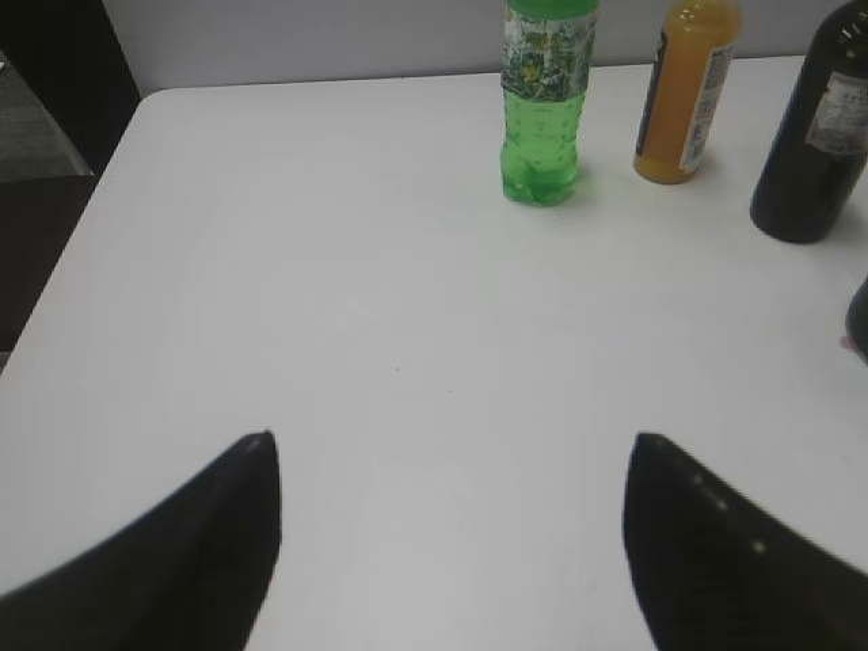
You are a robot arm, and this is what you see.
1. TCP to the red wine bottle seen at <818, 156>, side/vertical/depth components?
23.8 cm right; 1.2 cm up; 33.5 cm forward
